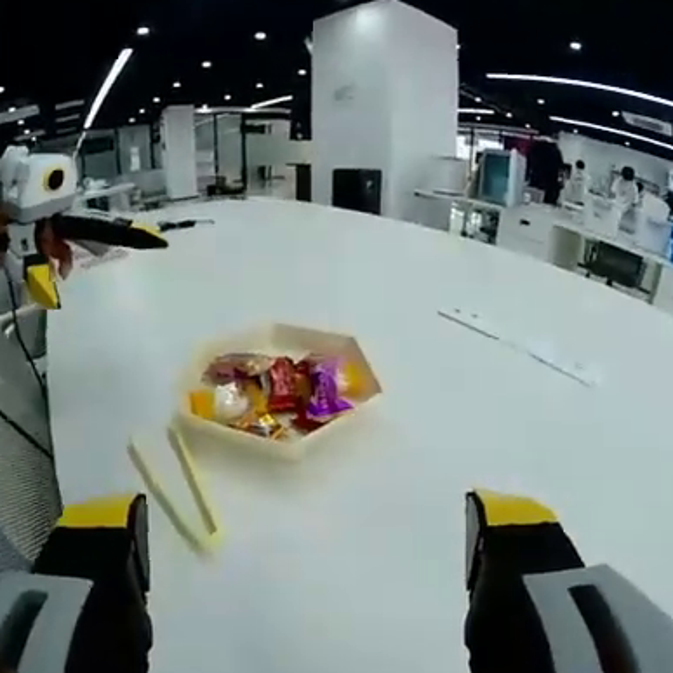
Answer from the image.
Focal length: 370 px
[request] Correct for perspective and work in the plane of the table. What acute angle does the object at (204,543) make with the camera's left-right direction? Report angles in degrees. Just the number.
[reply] 47
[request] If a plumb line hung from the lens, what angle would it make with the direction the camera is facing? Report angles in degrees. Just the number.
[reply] 62
